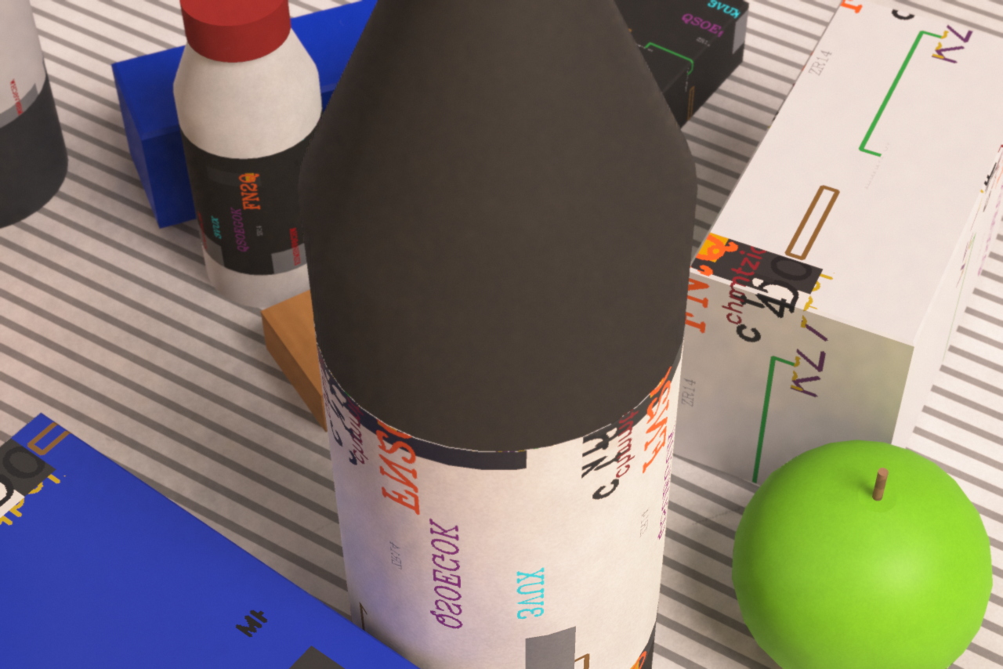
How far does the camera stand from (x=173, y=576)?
43.3 cm

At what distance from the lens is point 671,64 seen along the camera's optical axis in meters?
0.618

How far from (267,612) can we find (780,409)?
0.523 feet

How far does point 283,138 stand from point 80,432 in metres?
0.107

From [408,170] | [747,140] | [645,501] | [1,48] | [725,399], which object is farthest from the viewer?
[747,140]

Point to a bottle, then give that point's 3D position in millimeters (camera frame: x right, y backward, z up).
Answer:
(247, 143), at (-73, -532, 55)

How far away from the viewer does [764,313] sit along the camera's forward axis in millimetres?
484

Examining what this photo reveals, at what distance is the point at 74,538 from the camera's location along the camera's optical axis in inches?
17.36

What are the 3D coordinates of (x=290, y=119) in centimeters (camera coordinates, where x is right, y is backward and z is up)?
(-6.1, -53.2, 6.2)

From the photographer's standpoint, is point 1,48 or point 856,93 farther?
point 1,48

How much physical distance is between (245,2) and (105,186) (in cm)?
13.1

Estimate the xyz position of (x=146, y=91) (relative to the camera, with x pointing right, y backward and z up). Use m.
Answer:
(-0.113, -0.590, 0.077)

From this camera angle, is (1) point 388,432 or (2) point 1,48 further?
(2) point 1,48

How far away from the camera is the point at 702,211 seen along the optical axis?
611 mm

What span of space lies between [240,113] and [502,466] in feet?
0.667

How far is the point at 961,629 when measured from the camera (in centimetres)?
45.8

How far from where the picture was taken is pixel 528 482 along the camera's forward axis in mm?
363

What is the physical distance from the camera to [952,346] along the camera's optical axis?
571mm
